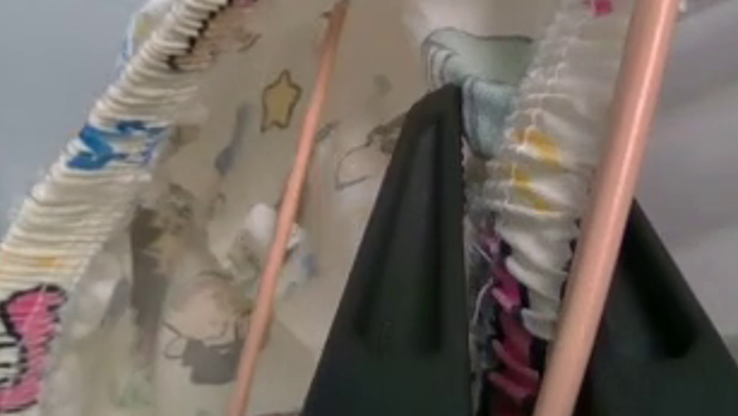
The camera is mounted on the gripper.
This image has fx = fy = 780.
**Report the depth value at the surface at x=688, y=111. In millimeters, please. No need to be exact. Tell me briefly.**
Somewhere near 1151 millimeters.

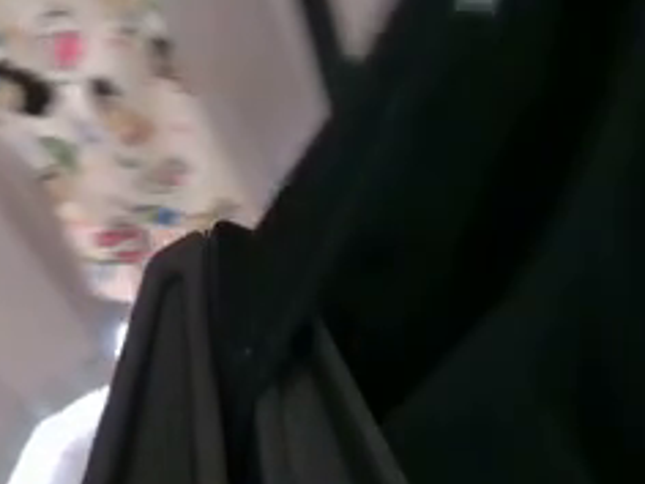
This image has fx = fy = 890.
**Report the depth value at the surface at x=170, y=170. In millimeters, please. No need to be exact. Tell me briefly.**
Somewhere near 619 millimeters.

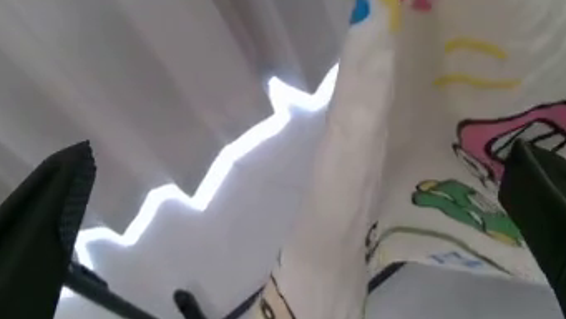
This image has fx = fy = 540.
**Report the depth value at the surface at x=2, y=60. In millimeters, please. No need to be exact. Tell me briefly.**
Somewhere near 931 millimeters.

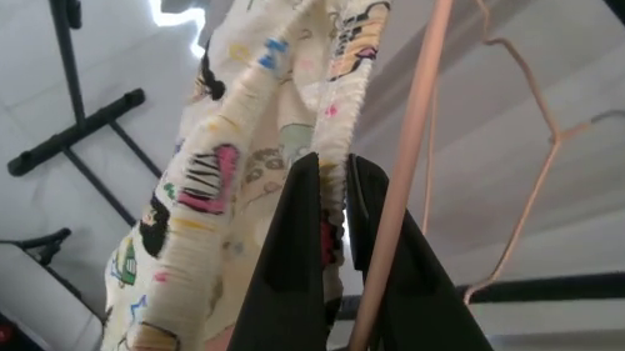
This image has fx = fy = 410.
**Report the depth value at the surface at x=100, y=164. In millimeters, please. No need to be exact. Tell me briefly.**
Somewhere near 1090 millimeters.

